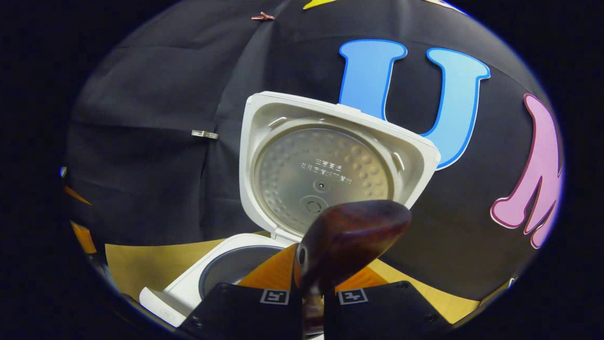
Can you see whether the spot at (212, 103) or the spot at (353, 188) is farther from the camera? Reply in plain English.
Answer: The spot at (212, 103).
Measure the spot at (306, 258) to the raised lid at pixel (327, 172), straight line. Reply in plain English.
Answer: I'd say 14.5cm.
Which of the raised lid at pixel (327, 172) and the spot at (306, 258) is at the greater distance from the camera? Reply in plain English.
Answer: Probably the raised lid at pixel (327, 172).
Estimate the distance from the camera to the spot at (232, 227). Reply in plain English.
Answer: Somewhere near 67.0cm.
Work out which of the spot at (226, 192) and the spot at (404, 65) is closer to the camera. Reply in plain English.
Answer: Should be the spot at (404, 65).
